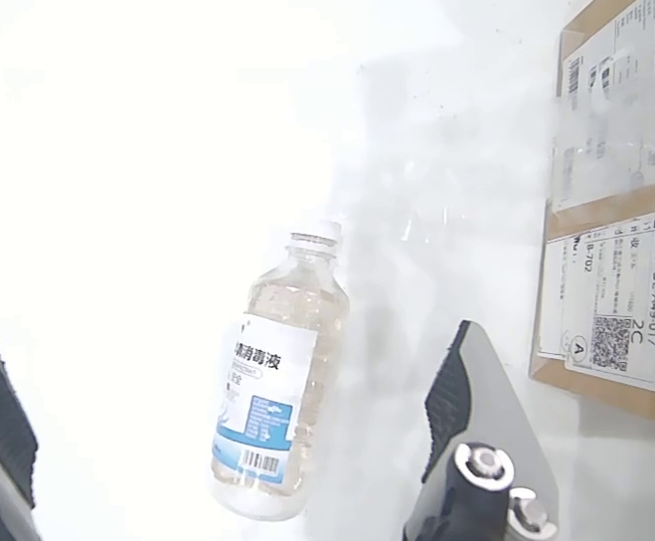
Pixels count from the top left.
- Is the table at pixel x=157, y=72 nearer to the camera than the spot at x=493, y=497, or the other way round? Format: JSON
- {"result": "spot at x=493, y=497"}
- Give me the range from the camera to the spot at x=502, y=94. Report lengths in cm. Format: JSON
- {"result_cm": 36.0}
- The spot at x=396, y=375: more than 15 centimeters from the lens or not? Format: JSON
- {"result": true}
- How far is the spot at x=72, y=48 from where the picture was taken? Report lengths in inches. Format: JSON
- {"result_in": 12.8}
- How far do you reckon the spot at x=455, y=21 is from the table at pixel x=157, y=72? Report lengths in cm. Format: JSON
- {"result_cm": 21.1}
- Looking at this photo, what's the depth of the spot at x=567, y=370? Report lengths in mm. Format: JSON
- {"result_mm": 312}
